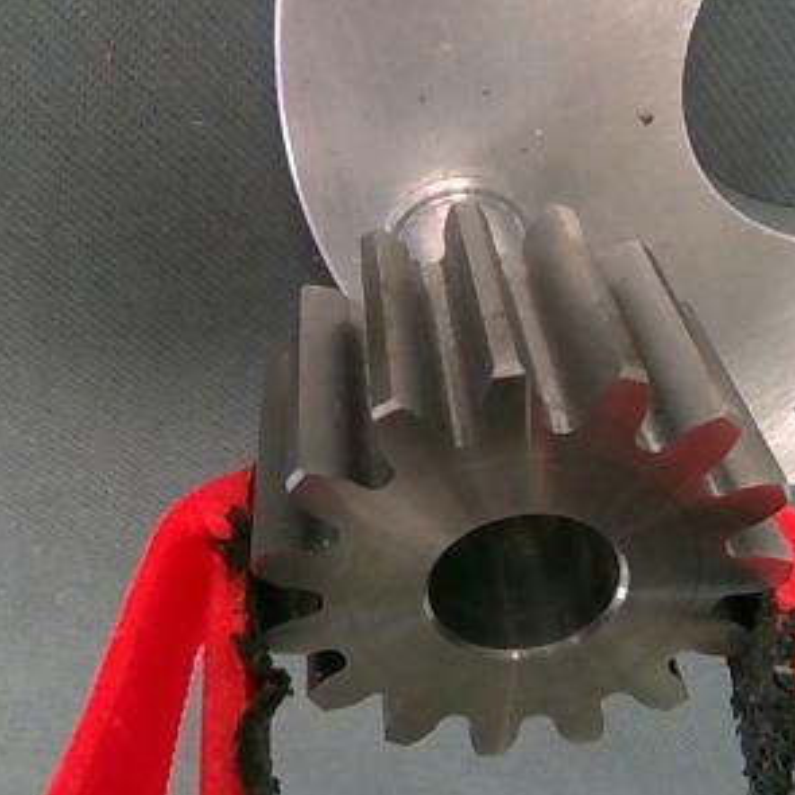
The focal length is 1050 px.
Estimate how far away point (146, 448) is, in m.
0.146
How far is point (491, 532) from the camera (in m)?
0.088
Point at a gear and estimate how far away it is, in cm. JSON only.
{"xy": [516, 499], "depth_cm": 7.6}
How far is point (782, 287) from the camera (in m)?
0.130
